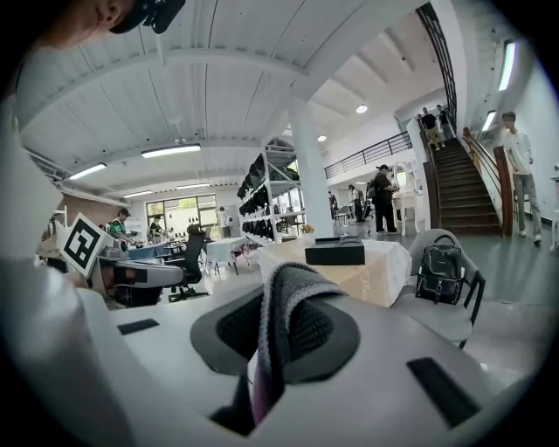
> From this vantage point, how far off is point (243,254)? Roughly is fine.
The camera is 284 cm from point (243,254).
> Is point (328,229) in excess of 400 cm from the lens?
no
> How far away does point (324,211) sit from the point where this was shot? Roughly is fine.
156 cm from the camera.
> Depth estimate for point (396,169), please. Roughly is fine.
It's about 239 cm away.
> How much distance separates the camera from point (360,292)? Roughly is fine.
43 cm, roughly.
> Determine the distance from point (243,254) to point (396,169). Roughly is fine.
405 cm
